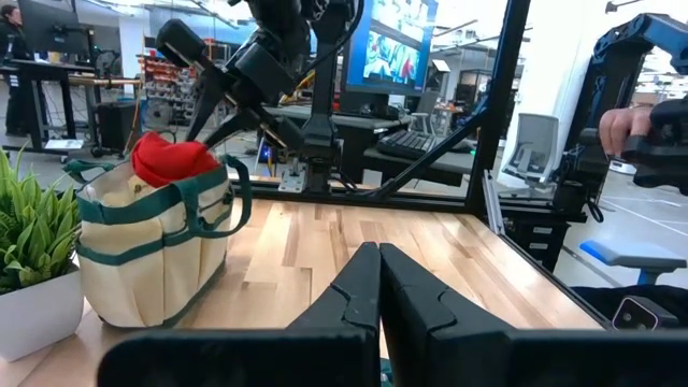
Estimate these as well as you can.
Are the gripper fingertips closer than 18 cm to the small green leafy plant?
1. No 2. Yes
1. No

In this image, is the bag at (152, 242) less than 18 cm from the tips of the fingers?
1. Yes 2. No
2. No

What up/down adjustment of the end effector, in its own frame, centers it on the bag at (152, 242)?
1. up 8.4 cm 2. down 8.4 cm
2. down 8.4 cm

